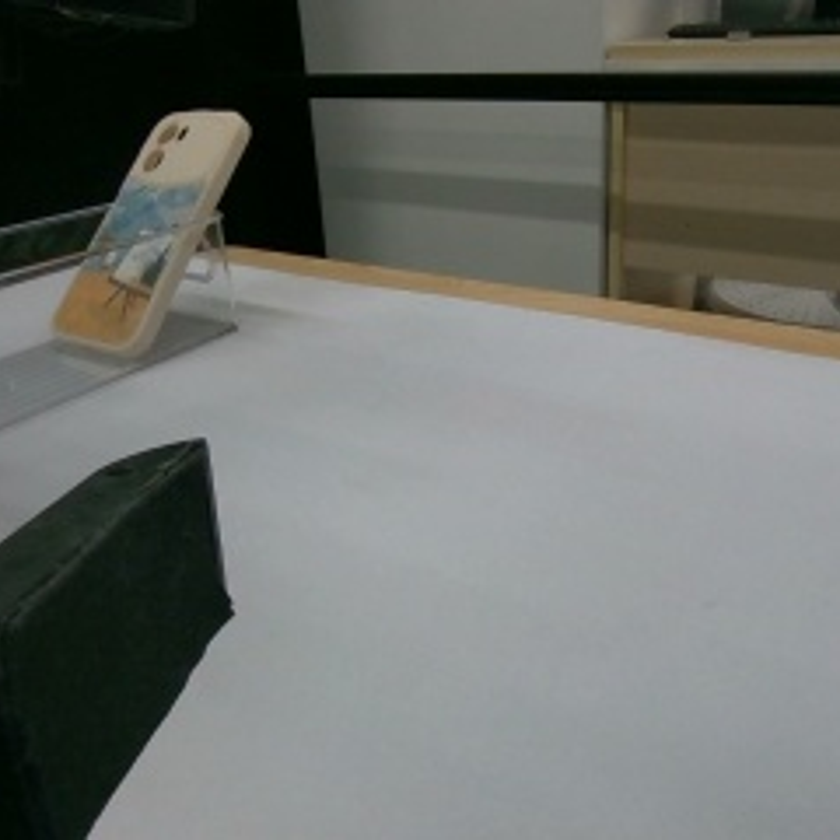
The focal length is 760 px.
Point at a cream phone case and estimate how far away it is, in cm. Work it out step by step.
Location: (113, 306)
Edge pixels: (96, 343), (210, 114)
Span in pixels = sqrt((210 - 96)**2 + (343 - 114)**2) = 256 px
Real span ~ 16.2 cm
Depth = focal length * real span / span in pixels = 760 * 16.2 / 256 = 48.1 cm
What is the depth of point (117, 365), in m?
0.44
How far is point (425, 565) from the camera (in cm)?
26.9
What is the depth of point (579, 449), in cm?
33.6
